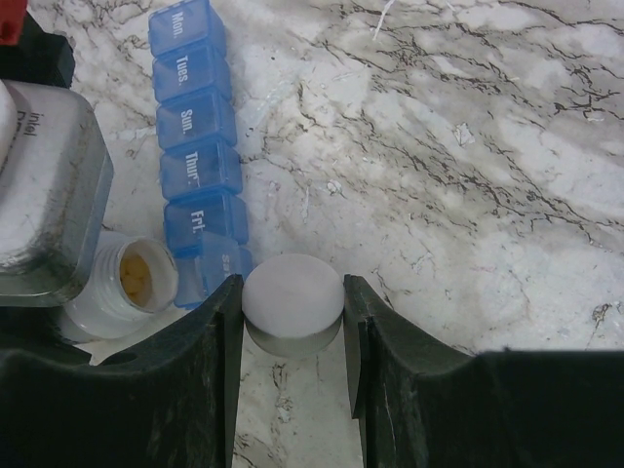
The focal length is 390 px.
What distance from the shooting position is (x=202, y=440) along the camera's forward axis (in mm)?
90

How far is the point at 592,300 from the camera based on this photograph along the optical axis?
6.42 inches

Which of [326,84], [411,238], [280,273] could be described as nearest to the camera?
[280,273]

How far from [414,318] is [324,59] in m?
0.15

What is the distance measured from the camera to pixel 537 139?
17.7cm

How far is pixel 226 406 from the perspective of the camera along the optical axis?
0.380 feet

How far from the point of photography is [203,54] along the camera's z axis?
207mm

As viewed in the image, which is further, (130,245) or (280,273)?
(130,245)

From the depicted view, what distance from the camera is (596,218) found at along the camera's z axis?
0.545 feet

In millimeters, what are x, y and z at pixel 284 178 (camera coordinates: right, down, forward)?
(-16, -31, 210)

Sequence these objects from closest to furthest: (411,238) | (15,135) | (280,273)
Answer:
(15,135) < (280,273) < (411,238)

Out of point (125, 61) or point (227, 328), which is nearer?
point (227, 328)

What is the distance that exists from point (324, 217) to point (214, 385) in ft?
0.38

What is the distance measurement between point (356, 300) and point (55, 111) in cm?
9.1

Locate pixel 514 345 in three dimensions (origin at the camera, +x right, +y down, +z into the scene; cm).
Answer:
(8.9, 4.9, 16.9)

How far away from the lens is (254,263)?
0.684ft

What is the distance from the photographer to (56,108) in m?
0.08

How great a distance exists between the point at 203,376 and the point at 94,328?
0.10 meters

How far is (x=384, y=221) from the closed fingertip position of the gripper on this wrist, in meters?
0.07

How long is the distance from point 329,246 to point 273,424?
95mm

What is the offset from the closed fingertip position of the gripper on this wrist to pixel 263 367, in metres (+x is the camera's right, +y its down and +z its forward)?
(-0.019, 0.050, 0.051)

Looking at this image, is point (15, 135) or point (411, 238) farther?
point (411, 238)

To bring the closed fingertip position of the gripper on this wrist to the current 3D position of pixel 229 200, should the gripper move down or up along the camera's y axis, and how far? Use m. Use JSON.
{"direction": "up", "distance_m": 0.036}

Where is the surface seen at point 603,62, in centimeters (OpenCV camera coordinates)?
(13.2, -7.9, 17.3)

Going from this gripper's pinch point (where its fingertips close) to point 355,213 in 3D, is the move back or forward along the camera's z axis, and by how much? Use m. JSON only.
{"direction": "forward", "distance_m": 0.048}

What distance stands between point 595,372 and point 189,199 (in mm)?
190

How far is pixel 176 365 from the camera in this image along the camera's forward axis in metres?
0.07
